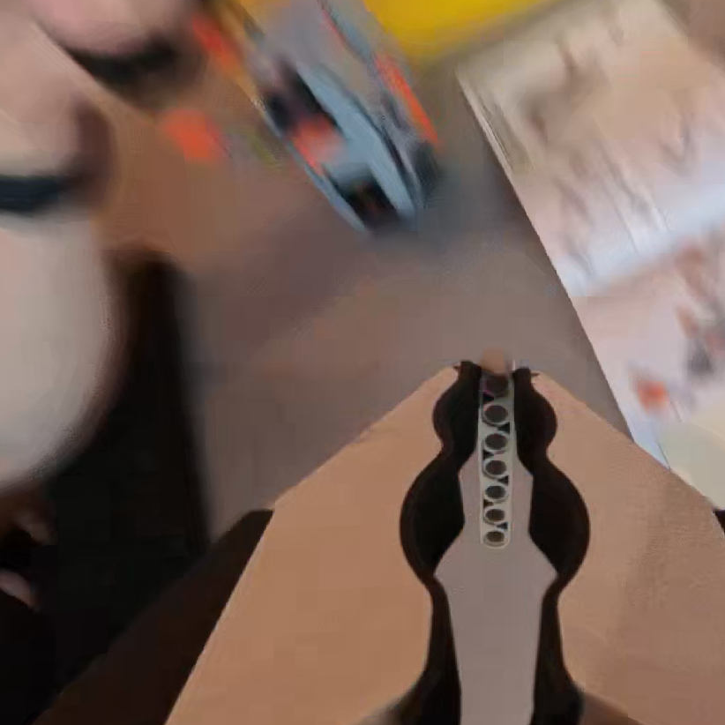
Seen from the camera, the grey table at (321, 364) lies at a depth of 17 inches.
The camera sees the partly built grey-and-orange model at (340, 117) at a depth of 15 inches.
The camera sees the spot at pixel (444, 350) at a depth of 15 inches.
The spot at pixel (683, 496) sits 3 inches from the camera.
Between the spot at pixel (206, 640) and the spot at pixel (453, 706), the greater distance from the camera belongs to the spot at pixel (453, 706).
